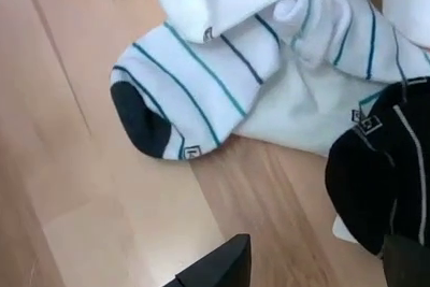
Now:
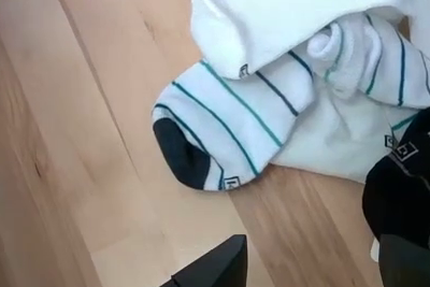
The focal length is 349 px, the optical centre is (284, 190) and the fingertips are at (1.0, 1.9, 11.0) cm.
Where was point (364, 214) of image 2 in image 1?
[327, 190]
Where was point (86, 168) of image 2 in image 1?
[36, 131]
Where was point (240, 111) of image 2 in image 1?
[203, 77]
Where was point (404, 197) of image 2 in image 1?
[367, 172]
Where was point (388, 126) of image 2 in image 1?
[356, 100]
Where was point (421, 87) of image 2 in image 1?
[391, 61]
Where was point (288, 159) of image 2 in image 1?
[252, 130]
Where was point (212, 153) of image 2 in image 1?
[172, 120]
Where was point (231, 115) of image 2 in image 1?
[194, 81]
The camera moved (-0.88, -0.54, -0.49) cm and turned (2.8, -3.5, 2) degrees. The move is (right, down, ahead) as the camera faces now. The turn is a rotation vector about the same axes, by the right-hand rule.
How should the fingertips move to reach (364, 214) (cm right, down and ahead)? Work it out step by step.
In image 1: (327, 190)
Lens distortion: small
Corrected for the turn = (327, 190) rotated by (-2.8, 3.5, -2) degrees = (349, 205)
Disparity in x = 349 - 364 = -15 px
Pixels from centre = 349 - 284 = 65 px
Depth = (focal length · move right - pixels from centre · move ahead) / disparity = (349 · (-0.88) - 65 · (-0.49)) / (-15) = (-307.12 - (-31.85)) / (-15) = -275.27 / (-15) = 18.4 cm
Right of the camera = (x - centre x) · depth / focal length = (364 - 284) · 18.4 / 349 = 4.2 cm
Down from the camera = (y - centre y) · depth / focal length = (214 - 190) · 18.4 / 349 = 1.3 cm
Offset = (right, down, depth) - fingertips = (4.2, 1.3, 18.4) - (1.0, 1.9, 11.0) = (3.2, -0.6, 7.4) cm
Would closing now pinch that exact spot? no
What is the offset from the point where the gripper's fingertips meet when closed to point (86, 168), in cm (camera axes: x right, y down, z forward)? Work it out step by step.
In image 1: (36, 131)
Lens distortion: small
Corrected for the turn = (36, 131) rotated by (-2.8, 3.5, -2) degrees = (67, 158)
Disparity in x = 67 - 86 = -19 px
Pixels from centre = 67 - 284 = -217 px
Depth = (focal length · move right - pixels from centre · move ahead) / disparity = (349 · (-0.88) - (-217) · (-0.49)) / (-19) = (-307.12 - 106.33) / (-19) = -413.45 / (-19) = 21.8 cm
Right of the camera = (x - centre x) · depth / focal length = (86 - 284) · 21.8 / 349 = -12.4 cm
Down from the camera = (y - centre y) · depth / focal length = (168 - 190) · 21.8 / 349 = -1.4 cm
Offset = (right, down, depth) - fingertips = (-12.4, -1.4, 21.8) - (1.0, 1.9, 11.0) = (-13.4, -3.3, 10.8) cm
Would closing now pinch that exact spot? no
